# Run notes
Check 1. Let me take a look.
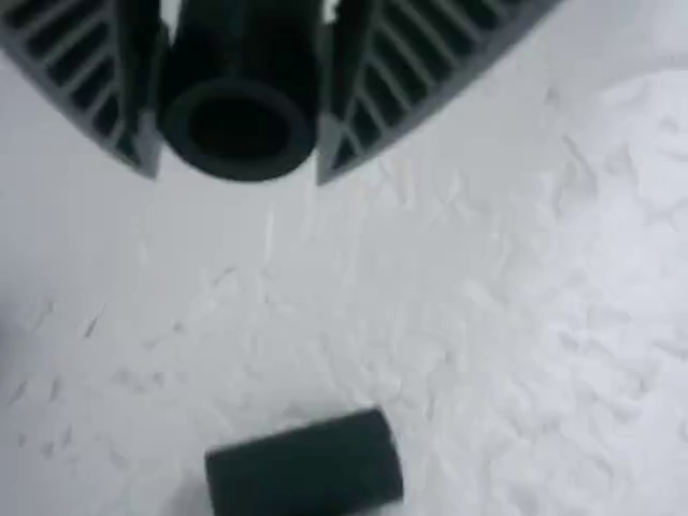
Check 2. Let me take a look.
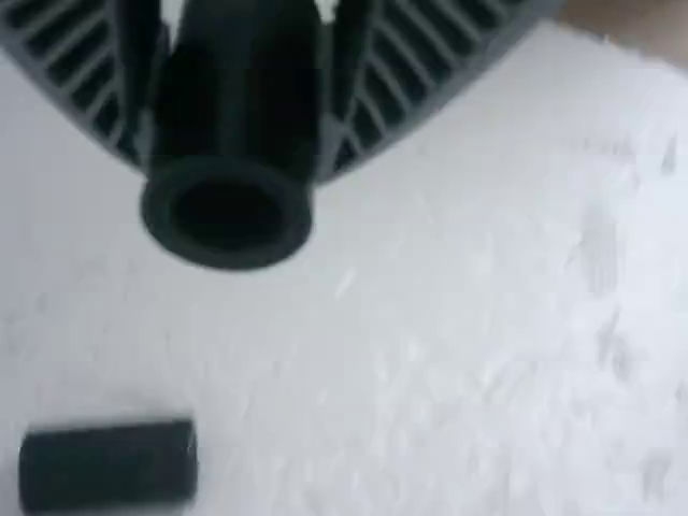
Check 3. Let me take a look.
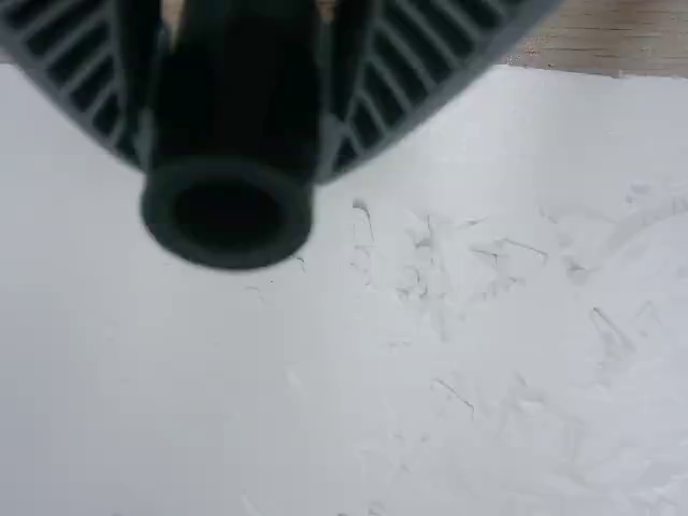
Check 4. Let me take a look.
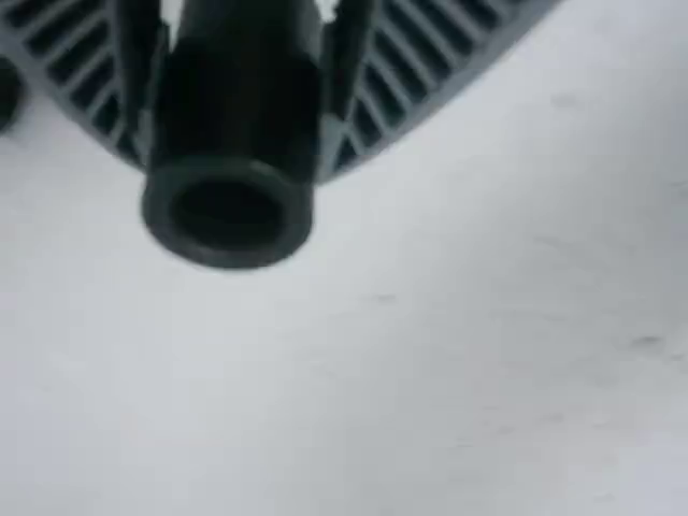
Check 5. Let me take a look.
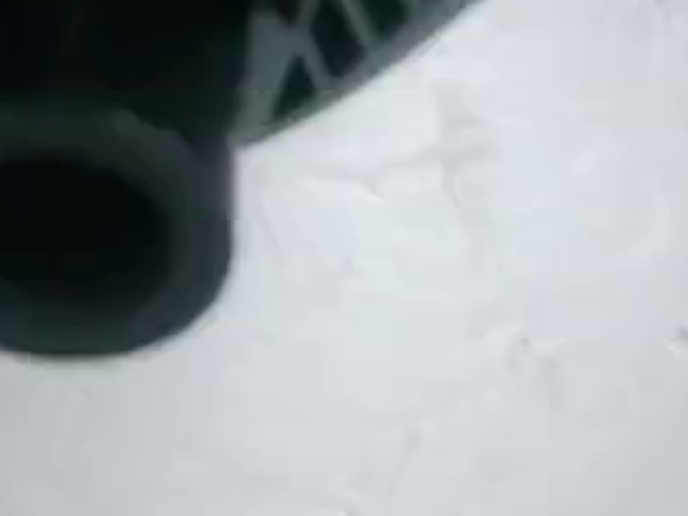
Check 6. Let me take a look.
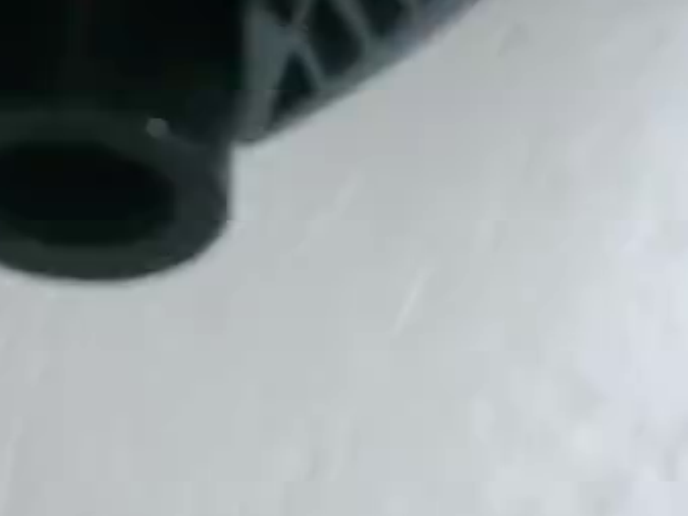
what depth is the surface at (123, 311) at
approximately 10.5 inches
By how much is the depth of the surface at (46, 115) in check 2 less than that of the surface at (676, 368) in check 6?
1.6 inches
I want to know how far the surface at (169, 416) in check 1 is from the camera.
approximately 9.7 inches
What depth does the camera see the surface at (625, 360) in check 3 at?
approximately 9.9 inches
